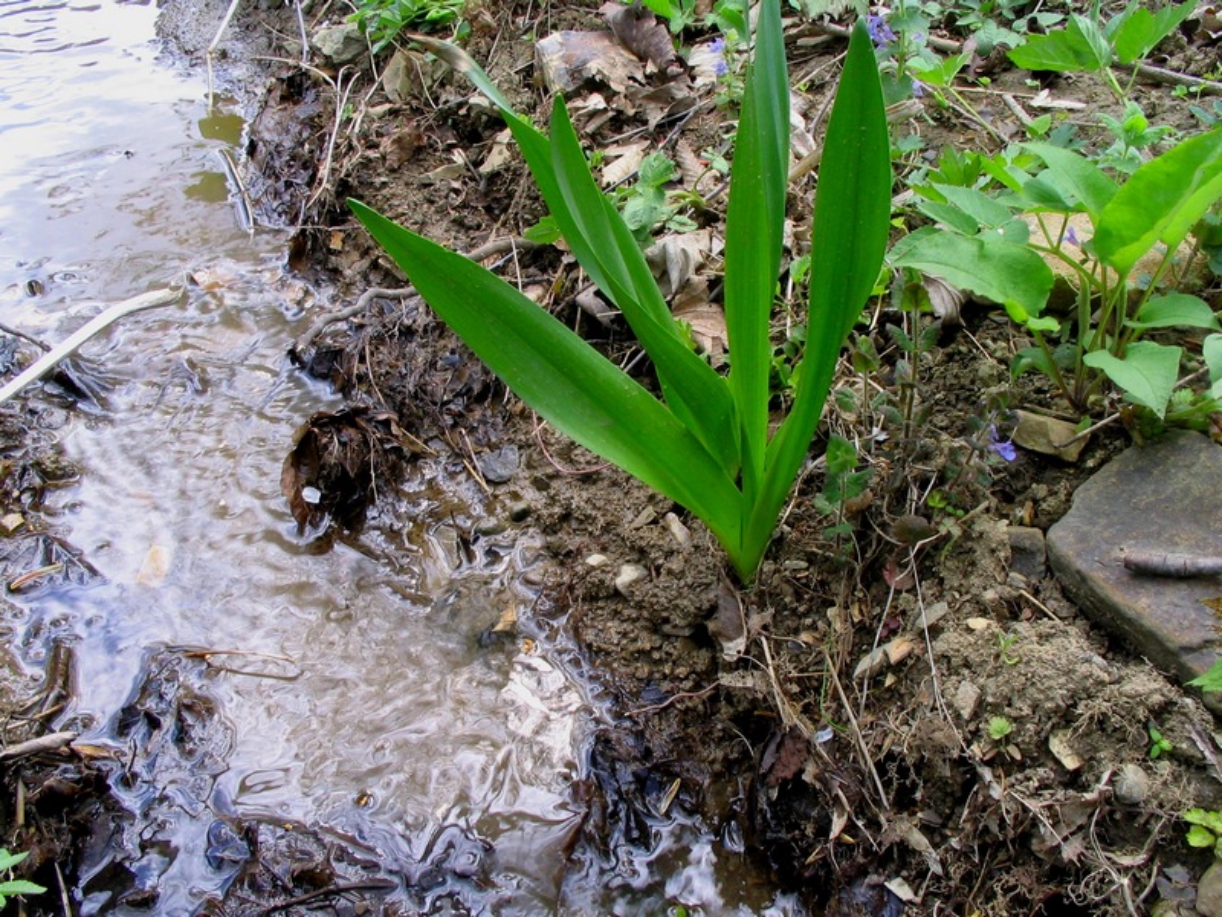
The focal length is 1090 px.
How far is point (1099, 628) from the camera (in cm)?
43.5
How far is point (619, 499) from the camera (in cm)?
58.5
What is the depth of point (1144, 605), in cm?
41.8
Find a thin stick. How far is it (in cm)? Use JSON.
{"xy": [857, 734], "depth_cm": 45.3}
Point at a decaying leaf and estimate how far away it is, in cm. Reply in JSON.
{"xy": [341, 465], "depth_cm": 62.3}
